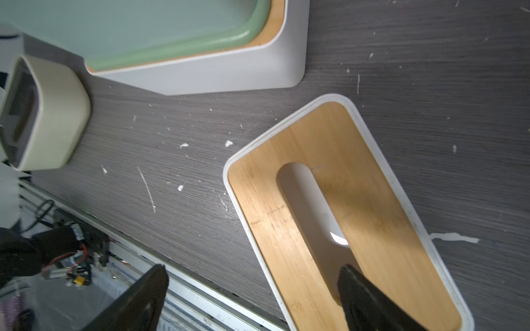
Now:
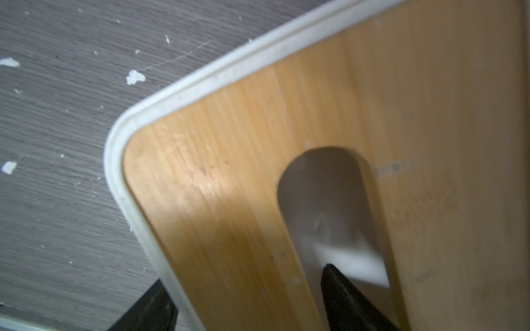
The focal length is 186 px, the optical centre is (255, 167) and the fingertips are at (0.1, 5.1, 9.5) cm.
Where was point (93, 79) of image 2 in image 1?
[213, 146]
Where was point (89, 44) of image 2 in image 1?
[212, 133]
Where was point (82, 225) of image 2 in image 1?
[205, 215]
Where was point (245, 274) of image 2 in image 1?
[269, 215]
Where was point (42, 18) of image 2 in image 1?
[197, 126]
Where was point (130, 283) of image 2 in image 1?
[225, 249]
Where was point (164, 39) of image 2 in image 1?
[240, 126]
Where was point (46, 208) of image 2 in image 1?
[192, 206]
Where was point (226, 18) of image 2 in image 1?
[264, 112]
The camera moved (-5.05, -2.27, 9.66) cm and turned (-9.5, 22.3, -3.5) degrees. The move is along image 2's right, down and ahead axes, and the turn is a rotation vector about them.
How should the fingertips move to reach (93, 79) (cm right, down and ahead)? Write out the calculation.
Same point in image 1: (213, 146)
Lens distortion: small
Without the rotation = (213, 146) rotated by (9.5, -22.3, 3.5) degrees = (124, 100)
Parallax in x = 124 - 93 = 31 px
Pixels from centre = 124 - 255 = -131 px
Depth = (focal length · move right - pixels from centre · move ahead) / parallax = (186 · (-5.05) - (-131) · 9.66) / 31 = (-939.3 - (-1265.46)) / 31 = 326.16 / 31 = 10.5 cm
Right of the camera ≈ -9.1 cm
Down from the camera ≈ -4.6 cm
From the fingertips = (right, down, depth) - fingertips = (-9.1, -4.6, 10.5) - (0.1, 5.1, 9.5) = (-9.2, -9.7, 1.0) cm
Is that point where the fingertips would close? no
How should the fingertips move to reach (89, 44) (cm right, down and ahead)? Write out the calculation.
Same point in image 1: (212, 133)
Lens distortion: small
Without the rotation = (212, 133) rotated by (9.5, -22.3, 3.5) degrees = (122, 83)
Parallax in y = 83 - 44 = 39 px
Pixels from centre = 83 - 167 = -84 px
Depth = (focal length · move down - pixels from centre · move ahead) / parallax = (186 · (-2.27) - (-84) · 9.66) / 39 = (-422.22 - (-811.44)) / 39 = 389.22 / 39 = 10.0 cm
Right of the camera ≈ -8.9 cm
Down from the camera ≈ -6.2 cm
From the fingertips = (right, down, depth) - fingertips = (-8.9, -6.2, 10.0) - (0.1, 5.1, 9.5) = (-9.0, -11.3, 0.5) cm
Is that point where the fingertips would close? no
